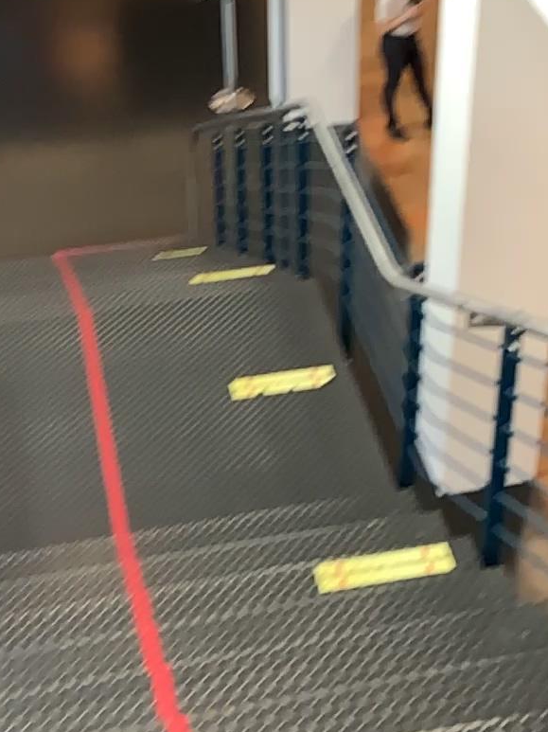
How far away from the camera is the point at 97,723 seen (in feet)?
11.7

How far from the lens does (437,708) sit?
342 cm

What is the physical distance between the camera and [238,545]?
4.93m

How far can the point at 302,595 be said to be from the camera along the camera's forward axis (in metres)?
4.29

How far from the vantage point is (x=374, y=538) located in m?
4.81
